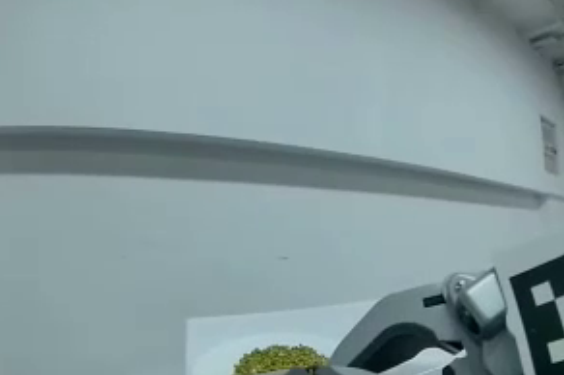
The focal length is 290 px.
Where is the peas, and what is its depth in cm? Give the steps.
Pixel: (277, 360)
Opposite edges: (234, 364), (317, 353)
Size in the image = √((317 − 234)² + (364 − 353)²) = 84 px
Physical size ≈ 7.8 cm
Distance = focal length × physical size ÷ size in the image = 290 × 7.8 ÷ 84 = 26.9 cm
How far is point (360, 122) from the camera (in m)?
1.38
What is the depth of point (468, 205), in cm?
193.7
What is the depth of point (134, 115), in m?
0.95
